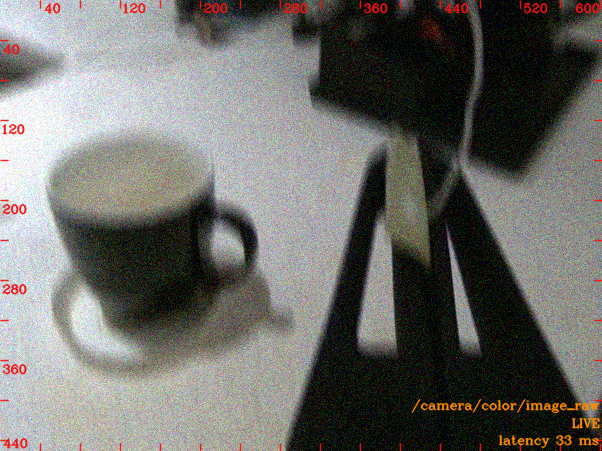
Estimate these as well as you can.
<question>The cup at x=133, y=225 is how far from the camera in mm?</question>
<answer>324</answer>
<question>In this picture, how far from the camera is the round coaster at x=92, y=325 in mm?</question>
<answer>391</answer>
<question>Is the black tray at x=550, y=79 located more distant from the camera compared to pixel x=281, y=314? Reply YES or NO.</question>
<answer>YES</answer>
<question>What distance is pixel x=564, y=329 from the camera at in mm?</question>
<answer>398</answer>
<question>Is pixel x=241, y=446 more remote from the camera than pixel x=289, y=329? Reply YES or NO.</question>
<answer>NO</answer>
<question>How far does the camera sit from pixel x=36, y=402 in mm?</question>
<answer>350</answer>
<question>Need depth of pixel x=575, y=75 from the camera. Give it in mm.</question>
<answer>688</answer>
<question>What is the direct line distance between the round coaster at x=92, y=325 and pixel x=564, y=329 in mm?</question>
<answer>311</answer>
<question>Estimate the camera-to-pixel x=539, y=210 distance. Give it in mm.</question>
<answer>499</answer>
